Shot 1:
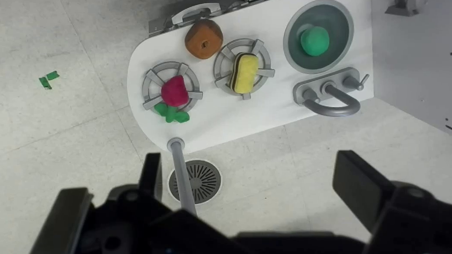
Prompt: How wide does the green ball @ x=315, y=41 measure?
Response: Roughly 2.5 inches

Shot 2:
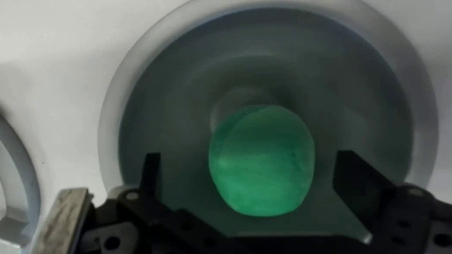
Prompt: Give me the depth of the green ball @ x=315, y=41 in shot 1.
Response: Roughly 28.1 inches

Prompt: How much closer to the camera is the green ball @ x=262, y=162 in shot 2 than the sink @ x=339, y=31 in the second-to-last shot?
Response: 22.7 inches

